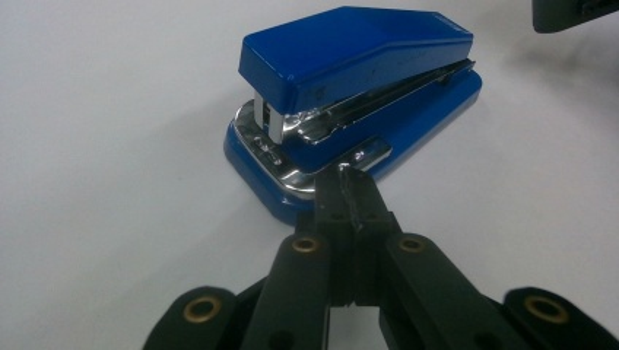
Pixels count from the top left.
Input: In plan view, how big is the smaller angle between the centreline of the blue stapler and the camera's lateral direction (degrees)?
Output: 31
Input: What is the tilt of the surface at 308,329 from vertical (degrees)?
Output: 57
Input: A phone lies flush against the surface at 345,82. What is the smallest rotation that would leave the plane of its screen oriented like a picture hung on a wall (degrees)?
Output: 4
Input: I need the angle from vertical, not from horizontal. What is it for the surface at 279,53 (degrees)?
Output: 86
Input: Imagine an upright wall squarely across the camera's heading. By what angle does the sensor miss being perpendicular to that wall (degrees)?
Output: 35
